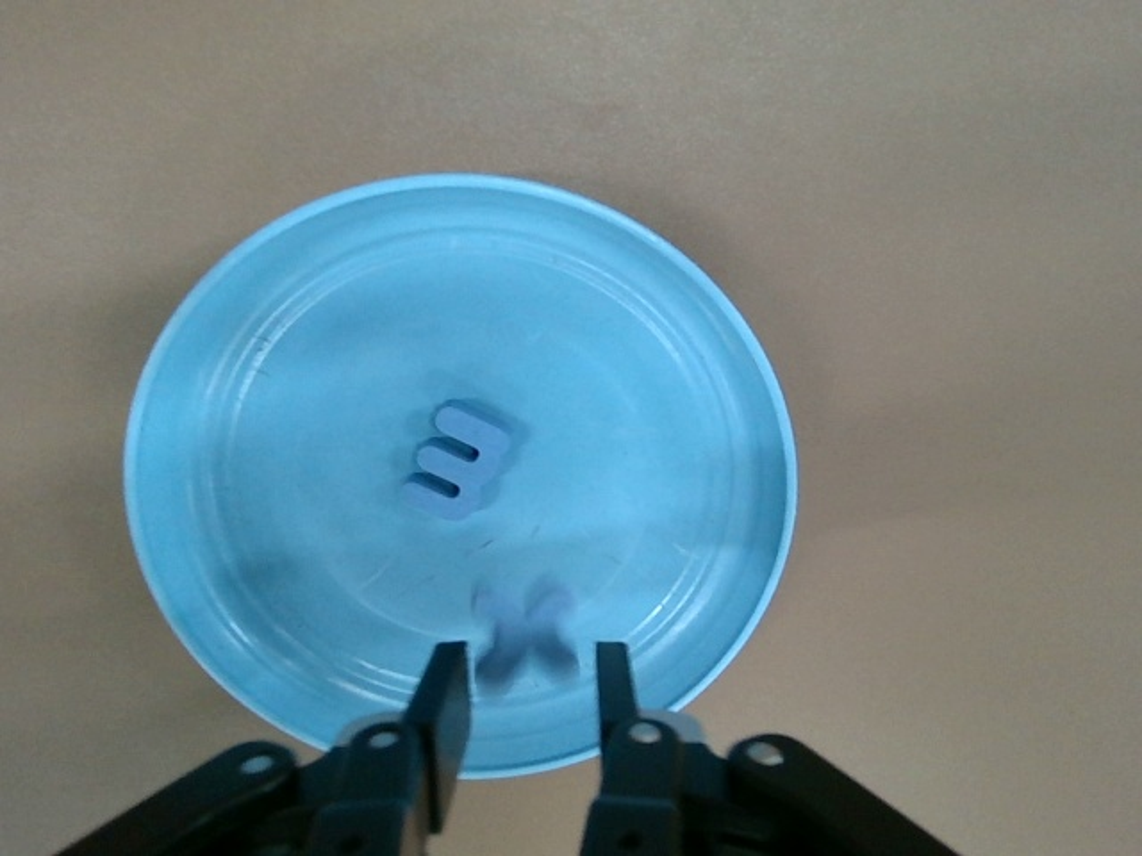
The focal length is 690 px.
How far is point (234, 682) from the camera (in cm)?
22.0
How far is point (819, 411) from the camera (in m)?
0.23
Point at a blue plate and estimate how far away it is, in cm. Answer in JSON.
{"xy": [270, 321], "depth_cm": 19.7}
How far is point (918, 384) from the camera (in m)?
0.23
